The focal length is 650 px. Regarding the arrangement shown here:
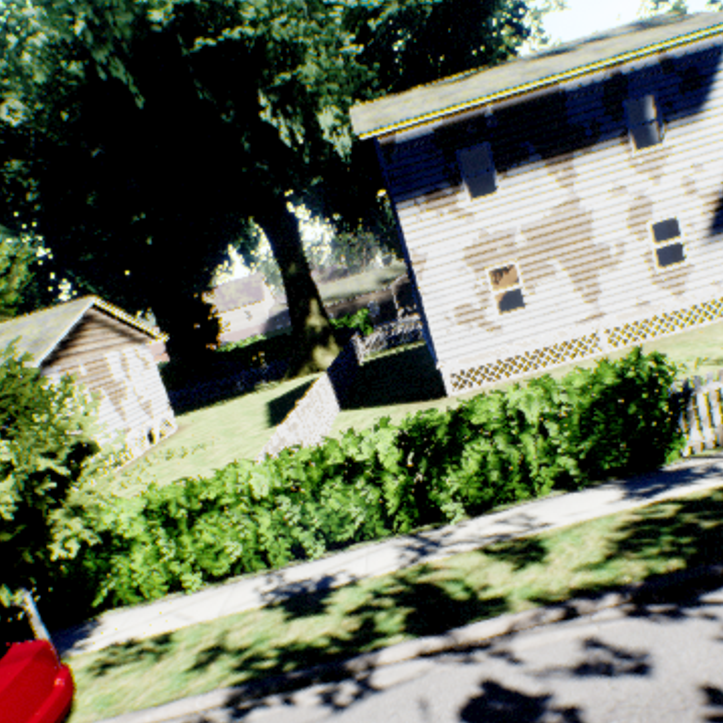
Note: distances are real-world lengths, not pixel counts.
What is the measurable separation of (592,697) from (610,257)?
646 inches

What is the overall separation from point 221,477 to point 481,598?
5488mm

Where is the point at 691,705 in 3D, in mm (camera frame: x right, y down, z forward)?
(2745, 2862, 4964)

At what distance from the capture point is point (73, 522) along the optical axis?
8.10 metres

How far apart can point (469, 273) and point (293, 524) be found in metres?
11.3

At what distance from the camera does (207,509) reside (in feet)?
36.9

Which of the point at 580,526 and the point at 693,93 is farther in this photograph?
the point at 693,93

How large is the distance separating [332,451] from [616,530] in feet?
14.4

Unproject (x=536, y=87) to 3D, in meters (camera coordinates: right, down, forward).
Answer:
(4.84, -7.40, 18.20)

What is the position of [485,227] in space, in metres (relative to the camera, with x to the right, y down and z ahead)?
(3.80, -3.96, 19.73)

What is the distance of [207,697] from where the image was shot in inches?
283

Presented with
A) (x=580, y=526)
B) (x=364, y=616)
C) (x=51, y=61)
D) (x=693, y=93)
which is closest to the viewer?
(x=364, y=616)

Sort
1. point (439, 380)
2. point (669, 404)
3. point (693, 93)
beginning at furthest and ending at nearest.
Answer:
point (439, 380)
point (693, 93)
point (669, 404)

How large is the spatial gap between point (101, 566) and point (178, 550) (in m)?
1.33

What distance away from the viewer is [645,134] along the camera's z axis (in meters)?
23.9

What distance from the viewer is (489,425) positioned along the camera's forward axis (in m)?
9.88

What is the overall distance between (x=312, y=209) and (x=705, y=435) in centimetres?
7144

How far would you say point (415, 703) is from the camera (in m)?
6.11

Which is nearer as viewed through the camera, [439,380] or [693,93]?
[693,93]

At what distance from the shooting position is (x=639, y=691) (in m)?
5.31

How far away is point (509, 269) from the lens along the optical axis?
21.7 meters

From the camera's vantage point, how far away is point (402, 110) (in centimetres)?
2033
